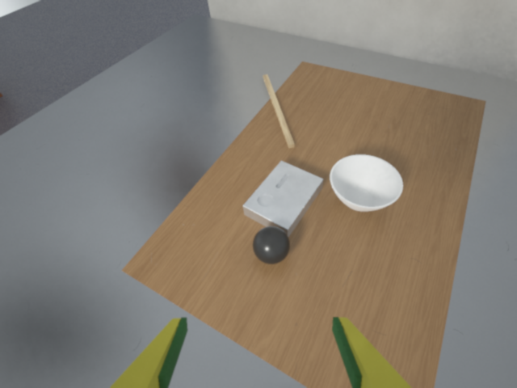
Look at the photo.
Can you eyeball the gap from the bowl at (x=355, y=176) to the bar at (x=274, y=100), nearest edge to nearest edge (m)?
0.096 metres
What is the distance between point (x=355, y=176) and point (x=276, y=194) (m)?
0.110 metres
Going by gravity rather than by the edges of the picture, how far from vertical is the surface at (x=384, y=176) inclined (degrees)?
29 degrees
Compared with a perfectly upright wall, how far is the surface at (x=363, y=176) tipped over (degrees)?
33 degrees
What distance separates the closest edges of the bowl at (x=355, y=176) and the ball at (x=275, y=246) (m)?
0.077 metres
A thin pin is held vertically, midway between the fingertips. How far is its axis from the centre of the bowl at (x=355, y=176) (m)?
0.237 metres
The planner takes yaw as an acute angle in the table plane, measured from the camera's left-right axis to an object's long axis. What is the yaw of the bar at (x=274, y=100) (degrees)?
79 degrees
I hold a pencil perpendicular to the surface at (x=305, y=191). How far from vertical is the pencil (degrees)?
0 degrees
